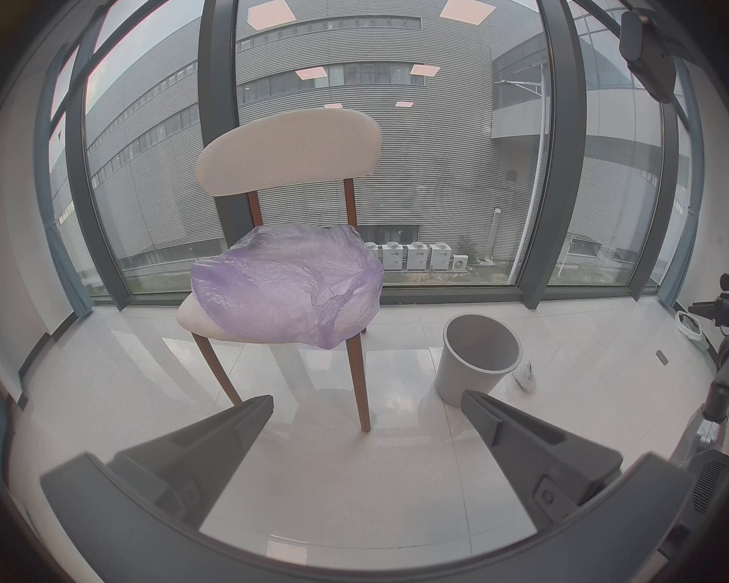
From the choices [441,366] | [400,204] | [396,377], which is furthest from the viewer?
[400,204]

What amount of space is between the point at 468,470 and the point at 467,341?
0.393 m

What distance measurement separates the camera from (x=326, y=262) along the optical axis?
0.381 meters

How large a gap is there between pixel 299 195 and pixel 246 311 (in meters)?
0.722

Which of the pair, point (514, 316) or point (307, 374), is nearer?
point (307, 374)

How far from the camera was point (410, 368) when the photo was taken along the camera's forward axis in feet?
2.326

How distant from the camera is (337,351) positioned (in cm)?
78.3

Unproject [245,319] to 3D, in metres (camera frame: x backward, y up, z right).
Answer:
(-0.272, -0.041, -0.175)

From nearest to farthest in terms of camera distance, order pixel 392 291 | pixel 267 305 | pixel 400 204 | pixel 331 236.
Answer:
1. pixel 267 305
2. pixel 331 236
3. pixel 400 204
4. pixel 392 291

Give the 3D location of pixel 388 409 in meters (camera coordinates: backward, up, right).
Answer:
(-0.579, -0.368, 0.076)

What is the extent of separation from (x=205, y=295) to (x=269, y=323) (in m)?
0.132

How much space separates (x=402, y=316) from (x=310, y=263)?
2.166 ft

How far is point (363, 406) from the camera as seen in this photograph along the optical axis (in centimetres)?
44.3

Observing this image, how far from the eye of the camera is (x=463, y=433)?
490 millimetres

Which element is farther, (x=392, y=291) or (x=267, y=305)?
(x=392, y=291)

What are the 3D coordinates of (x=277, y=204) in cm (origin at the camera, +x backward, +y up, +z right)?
(-84.4, 39.5, -39.2)

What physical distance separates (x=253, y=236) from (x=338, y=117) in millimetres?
328

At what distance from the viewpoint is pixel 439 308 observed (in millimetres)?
986

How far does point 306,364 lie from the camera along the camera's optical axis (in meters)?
0.733

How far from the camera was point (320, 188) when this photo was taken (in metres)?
0.813

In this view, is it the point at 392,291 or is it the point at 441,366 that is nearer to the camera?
the point at 441,366

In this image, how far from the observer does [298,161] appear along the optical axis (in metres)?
0.437

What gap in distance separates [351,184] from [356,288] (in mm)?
371
